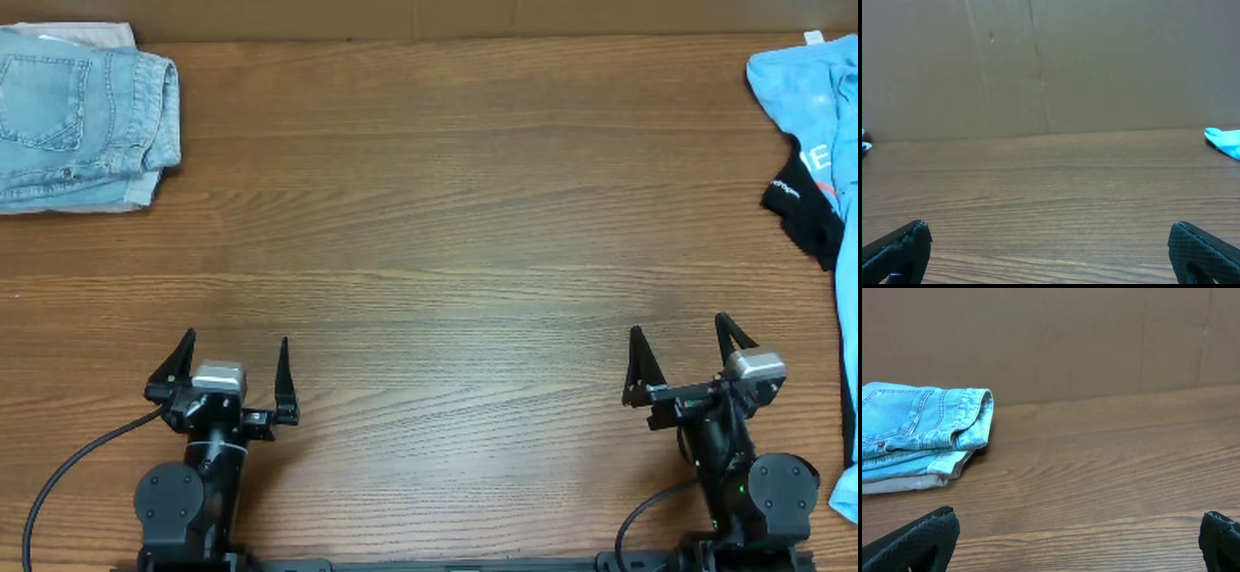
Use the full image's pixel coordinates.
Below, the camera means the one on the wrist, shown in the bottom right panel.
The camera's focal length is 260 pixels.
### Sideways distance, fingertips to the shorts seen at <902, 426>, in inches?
left by 11.4 in

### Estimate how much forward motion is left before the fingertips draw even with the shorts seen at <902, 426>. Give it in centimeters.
30.1 cm

